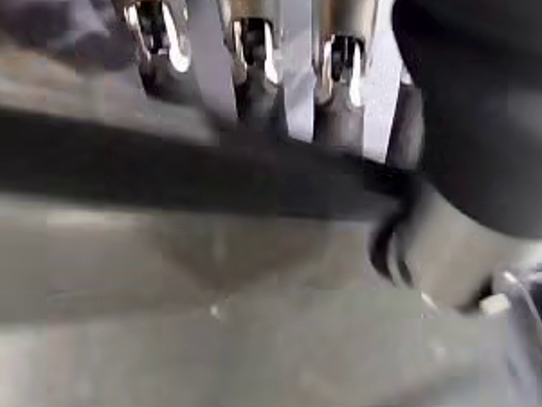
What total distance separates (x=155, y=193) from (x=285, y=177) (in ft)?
0.091

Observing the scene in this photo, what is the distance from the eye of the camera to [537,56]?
0.060m

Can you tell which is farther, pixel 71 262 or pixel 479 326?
pixel 479 326

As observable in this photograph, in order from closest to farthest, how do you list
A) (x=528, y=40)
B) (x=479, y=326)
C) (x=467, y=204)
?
(x=528, y=40)
(x=467, y=204)
(x=479, y=326)

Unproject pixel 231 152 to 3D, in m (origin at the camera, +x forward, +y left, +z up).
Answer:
(0.114, 0.008, 0.011)

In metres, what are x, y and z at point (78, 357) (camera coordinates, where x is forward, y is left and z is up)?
(0.100, 0.033, -0.027)

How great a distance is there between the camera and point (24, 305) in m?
0.098

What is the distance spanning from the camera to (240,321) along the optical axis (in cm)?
12.1

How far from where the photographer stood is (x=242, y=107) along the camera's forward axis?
0.144 meters

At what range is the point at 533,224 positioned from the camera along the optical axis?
8.7 centimetres

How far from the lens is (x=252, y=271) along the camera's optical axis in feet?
0.412

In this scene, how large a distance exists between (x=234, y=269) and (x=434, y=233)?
0.044 m

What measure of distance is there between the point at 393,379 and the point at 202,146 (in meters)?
0.079

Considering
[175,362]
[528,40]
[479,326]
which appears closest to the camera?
[528,40]

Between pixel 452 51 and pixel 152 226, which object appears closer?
pixel 452 51

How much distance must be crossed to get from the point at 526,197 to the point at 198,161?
0.061 meters

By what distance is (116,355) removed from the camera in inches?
4.10

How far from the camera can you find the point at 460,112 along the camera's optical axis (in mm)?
71

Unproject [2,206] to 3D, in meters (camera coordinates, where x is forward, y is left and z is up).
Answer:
(0.100, 0.047, 0.000)

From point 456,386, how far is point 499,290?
6.4 centimetres

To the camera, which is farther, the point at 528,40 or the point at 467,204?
the point at 467,204

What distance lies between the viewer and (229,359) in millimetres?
118

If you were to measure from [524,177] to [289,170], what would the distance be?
0.179 ft
